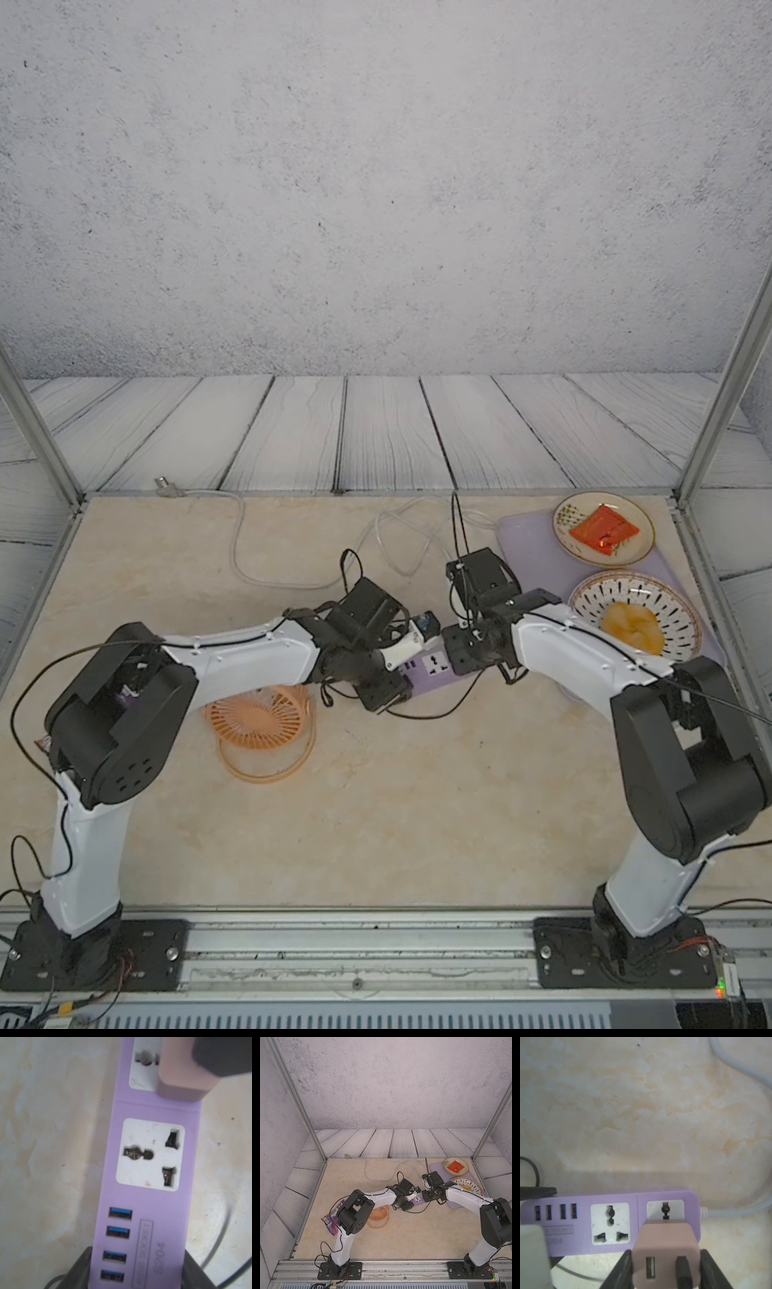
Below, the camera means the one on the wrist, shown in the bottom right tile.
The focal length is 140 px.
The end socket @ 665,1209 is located 3.0 cm from the end effector's fingertips.
